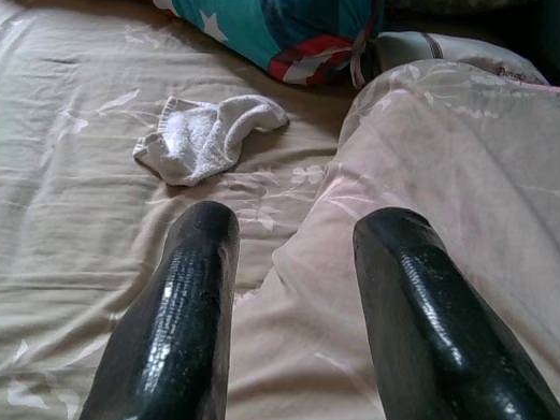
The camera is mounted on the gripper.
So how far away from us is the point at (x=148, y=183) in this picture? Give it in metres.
0.527 metres.
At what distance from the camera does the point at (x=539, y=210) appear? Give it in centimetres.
37.4 centimetres.
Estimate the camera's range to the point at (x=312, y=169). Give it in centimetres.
56.5 centimetres.
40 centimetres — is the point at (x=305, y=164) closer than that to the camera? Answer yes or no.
No.
